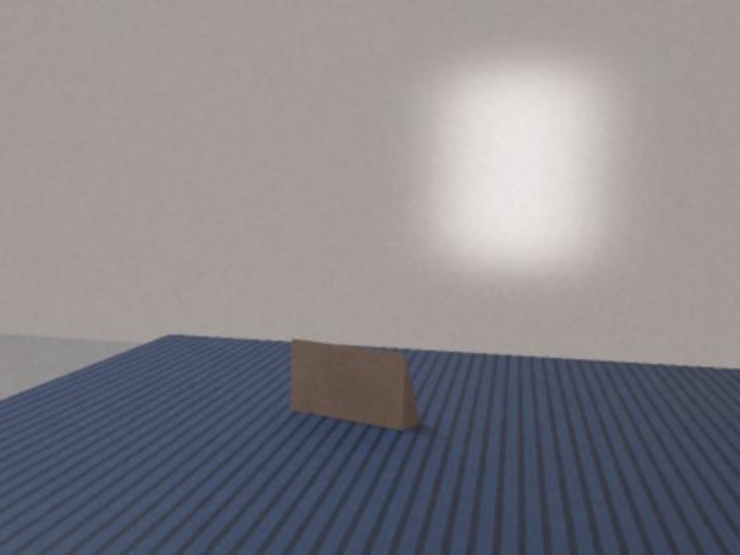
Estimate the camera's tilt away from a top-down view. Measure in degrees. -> ~85°.
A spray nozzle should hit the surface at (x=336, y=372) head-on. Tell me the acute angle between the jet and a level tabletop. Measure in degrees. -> ~0°.
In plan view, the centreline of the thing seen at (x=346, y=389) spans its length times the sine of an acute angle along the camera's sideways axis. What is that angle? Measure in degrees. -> ~60°.
